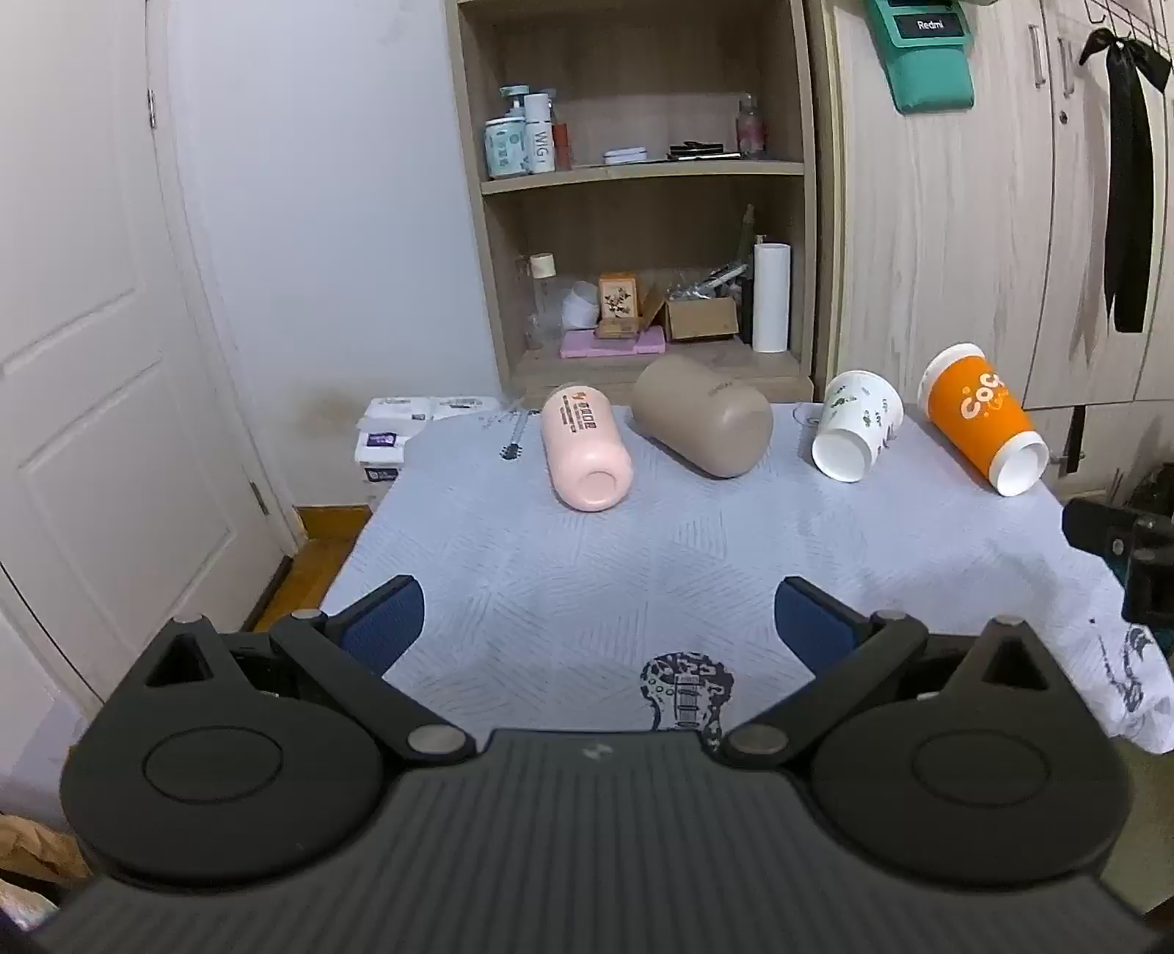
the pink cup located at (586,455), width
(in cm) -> 5.7
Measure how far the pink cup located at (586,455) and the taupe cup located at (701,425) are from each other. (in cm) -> 9.2
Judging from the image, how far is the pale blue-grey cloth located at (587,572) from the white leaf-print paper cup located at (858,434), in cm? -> 22.9
